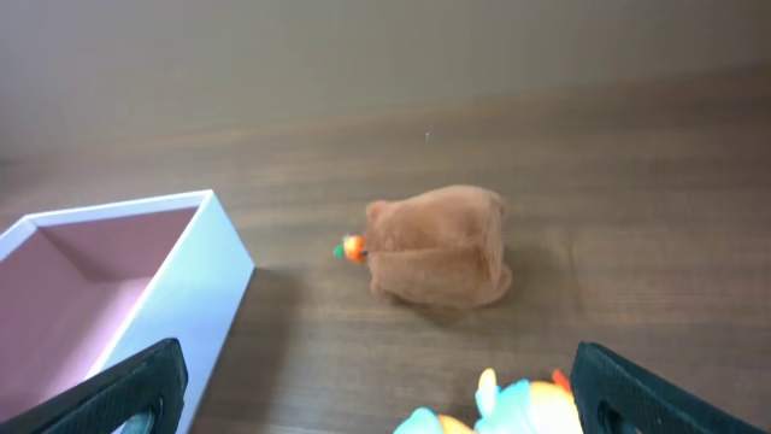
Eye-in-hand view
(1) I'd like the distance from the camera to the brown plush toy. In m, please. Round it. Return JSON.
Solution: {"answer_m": 0.24}
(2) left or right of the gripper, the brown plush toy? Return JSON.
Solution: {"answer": "right"}
